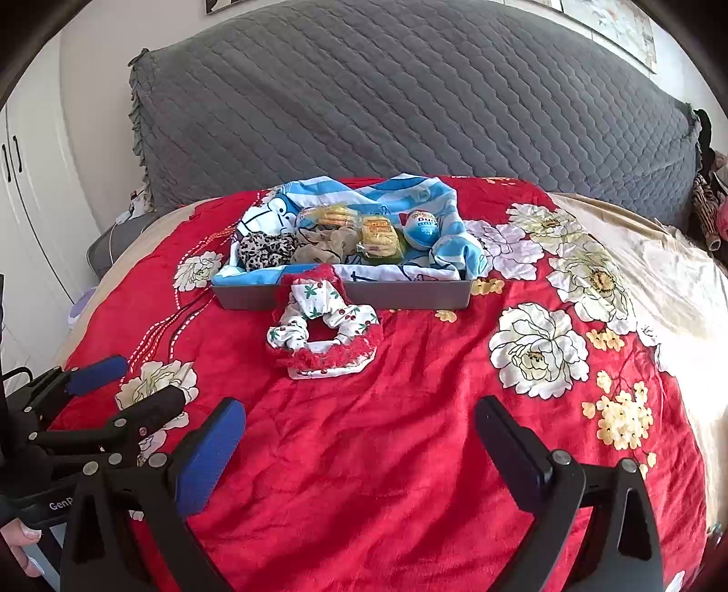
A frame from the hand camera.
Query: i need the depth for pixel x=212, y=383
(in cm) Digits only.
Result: 25.3
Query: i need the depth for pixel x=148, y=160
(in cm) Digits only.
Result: 58.0
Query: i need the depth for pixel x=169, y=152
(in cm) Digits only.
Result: 56.7
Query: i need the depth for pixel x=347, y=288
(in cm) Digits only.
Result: 27.7
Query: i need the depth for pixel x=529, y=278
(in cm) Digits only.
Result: 28.6
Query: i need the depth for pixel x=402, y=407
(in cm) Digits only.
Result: 21.0
